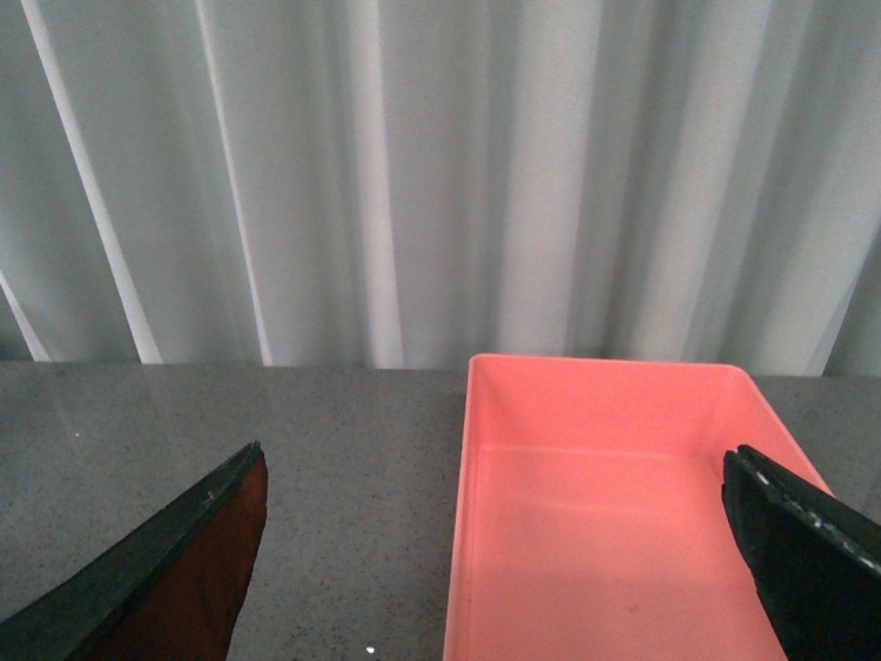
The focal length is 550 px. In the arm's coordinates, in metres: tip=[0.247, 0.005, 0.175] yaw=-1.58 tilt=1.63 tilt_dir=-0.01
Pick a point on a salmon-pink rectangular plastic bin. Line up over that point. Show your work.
Salmon-pink rectangular plastic bin: at (606, 511)
Spot straight below the gripper: below the picture
Gap right in the picture ~ 0.127 m
Gap up in the picture ~ 0.280 m
Picture right, in the arm's axes = (cos(yaw), sin(yaw)) = (cos(-1.58), sin(-1.58)) = (-0.009, -1.000)
Picture up, in the arm's axes = (-sin(yaw), cos(yaw)) = (1.000, -0.009)
Move = gap right * picture right + gap up * picture up = 0.127 * (-0.009, -1.000) + 0.280 * (1.000, -0.009) = (0.279, -0.130) m
Target = tip + move = (0.247, 0.005) + (0.279, -0.130) = (0.526, -0.125) m
Distance to move = sqrt(0.279**2 + (-0.130)**2) = 0.308 m
Lined up already (within 0.02 m)? 0.308 >= 0.02, so no
